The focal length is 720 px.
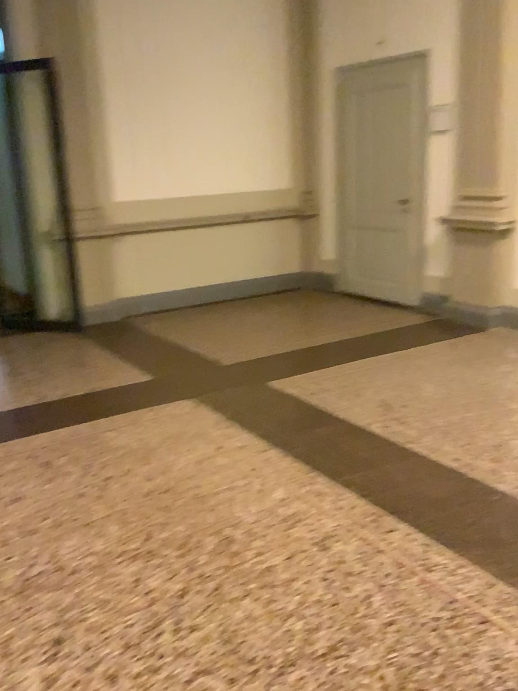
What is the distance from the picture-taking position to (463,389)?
441 centimetres

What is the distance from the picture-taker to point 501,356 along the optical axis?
16.3 feet

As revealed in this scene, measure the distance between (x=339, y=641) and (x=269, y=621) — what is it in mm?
241

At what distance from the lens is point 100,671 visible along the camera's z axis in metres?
2.14

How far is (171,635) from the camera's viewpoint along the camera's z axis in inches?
90.1

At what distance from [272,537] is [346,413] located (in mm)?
1390

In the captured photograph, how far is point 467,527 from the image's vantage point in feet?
9.30

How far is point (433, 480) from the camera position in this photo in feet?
10.6

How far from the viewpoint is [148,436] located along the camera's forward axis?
3859mm

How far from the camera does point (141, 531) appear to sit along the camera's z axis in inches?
115

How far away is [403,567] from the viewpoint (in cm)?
259

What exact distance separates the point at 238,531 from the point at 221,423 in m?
1.16

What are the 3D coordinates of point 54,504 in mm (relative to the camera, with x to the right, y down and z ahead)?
(-905, 699, 3164)

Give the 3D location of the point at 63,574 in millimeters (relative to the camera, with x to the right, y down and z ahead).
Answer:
(-712, 837, 2626)

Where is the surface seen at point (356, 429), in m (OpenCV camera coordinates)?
(0.52, 0.45, 3.86)
